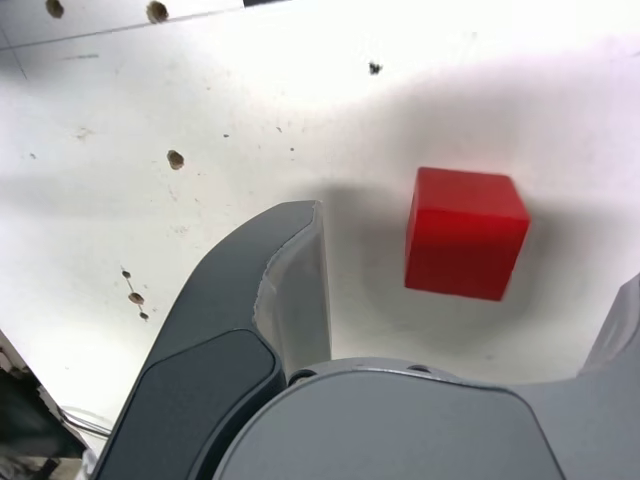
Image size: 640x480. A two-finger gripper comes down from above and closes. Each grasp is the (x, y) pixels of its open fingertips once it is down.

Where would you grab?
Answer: [[367, 203], [551, 229]]

